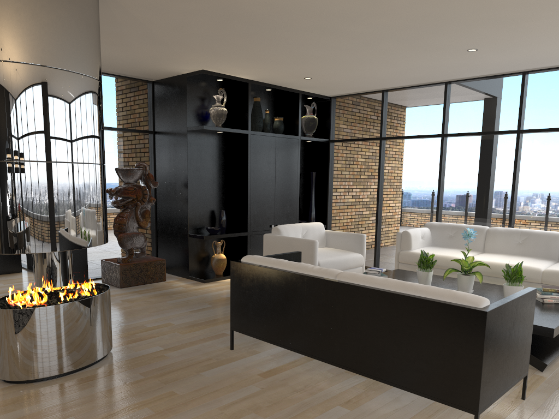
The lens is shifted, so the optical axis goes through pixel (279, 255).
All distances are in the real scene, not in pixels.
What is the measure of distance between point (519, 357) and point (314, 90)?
216 inches

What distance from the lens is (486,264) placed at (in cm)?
452

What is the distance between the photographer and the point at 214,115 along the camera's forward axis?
640cm

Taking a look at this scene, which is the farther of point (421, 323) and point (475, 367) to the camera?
point (421, 323)

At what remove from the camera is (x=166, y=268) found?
23.2 ft

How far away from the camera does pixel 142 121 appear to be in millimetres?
6840

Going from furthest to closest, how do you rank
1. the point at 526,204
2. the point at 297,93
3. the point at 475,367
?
1. the point at 297,93
2. the point at 526,204
3. the point at 475,367

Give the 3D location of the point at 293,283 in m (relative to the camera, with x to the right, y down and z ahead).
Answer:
(0.10, 0.20, 3.40)

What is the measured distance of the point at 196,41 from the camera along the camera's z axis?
4.80 metres

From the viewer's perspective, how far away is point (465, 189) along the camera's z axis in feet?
21.4

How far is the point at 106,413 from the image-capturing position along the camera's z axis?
2.87m

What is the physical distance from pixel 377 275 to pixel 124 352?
2.53 meters

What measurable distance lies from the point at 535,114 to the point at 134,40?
469 centimetres

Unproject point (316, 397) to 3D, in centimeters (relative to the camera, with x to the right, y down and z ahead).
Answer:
(24, 92, 314)

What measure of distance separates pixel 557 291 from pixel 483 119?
9.54ft

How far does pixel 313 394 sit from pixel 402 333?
77 centimetres

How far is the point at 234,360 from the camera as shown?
12.3 ft

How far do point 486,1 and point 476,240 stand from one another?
318 cm

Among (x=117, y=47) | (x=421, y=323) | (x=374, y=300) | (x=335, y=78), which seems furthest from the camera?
(x=335, y=78)

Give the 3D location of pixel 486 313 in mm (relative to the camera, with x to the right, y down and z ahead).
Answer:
(1061, 300, 2475)

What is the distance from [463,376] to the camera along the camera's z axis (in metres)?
2.59

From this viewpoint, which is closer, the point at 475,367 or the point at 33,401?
the point at 475,367
